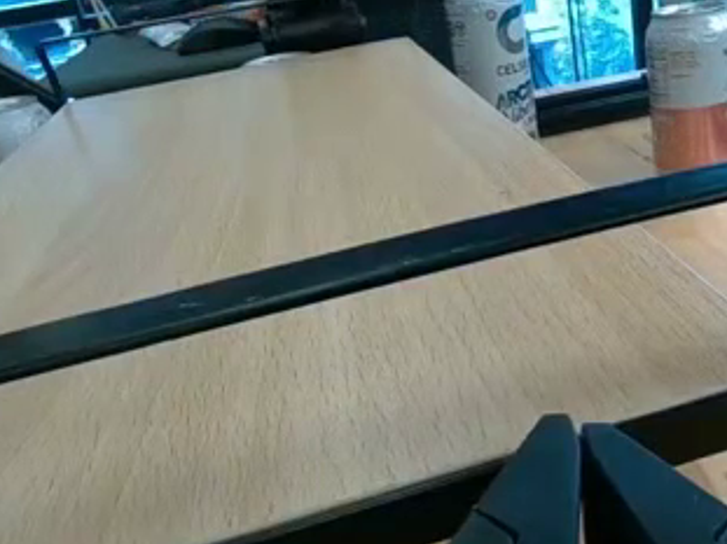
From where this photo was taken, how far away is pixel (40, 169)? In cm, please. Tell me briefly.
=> Pixel (40, 169) appears at a camera distance of 33.7 cm.
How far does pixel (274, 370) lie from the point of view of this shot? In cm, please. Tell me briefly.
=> Seen from the camera, pixel (274, 370) lies at a depth of 14.5 cm.
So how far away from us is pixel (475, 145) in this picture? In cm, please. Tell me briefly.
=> The distance between the lens and pixel (475, 145) is 25.2 cm.
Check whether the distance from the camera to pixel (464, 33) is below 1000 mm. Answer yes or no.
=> yes
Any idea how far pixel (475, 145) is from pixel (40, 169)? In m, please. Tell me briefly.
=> The Euclidean distance from pixel (475, 145) to pixel (40, 169) measures 0.184 m.
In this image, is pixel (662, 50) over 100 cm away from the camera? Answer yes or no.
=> no
